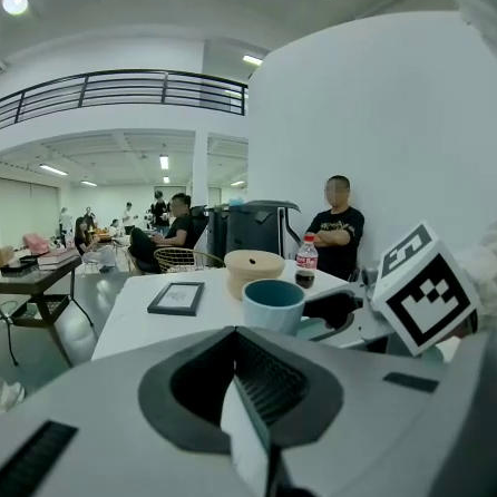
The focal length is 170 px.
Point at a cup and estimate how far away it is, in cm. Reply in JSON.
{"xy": [273, 313], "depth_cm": 17.0}
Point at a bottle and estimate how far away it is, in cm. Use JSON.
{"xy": [305, 260], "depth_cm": 46.1}
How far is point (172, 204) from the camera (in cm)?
174.1
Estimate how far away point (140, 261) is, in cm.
167.5
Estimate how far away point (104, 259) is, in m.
2.578
